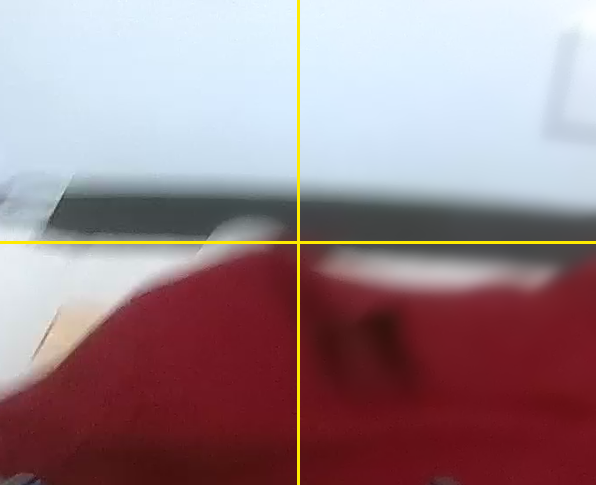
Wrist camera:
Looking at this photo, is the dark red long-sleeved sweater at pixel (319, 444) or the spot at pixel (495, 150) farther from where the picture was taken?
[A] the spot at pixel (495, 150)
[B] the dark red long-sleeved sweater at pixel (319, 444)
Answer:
A
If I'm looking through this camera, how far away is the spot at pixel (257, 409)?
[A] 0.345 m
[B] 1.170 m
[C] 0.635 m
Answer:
A
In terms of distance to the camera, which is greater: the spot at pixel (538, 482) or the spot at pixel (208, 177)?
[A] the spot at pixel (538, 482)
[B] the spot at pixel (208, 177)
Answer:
B
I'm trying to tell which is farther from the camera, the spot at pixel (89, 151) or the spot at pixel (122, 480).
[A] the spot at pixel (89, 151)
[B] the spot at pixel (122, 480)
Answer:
A
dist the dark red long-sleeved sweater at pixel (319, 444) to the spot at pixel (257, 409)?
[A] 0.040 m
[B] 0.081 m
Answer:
A
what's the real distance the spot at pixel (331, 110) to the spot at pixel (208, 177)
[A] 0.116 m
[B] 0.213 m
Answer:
A
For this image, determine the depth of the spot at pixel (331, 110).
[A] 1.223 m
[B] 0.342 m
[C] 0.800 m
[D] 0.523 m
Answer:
D
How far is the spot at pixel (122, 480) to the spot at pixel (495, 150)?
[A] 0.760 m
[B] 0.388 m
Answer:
B
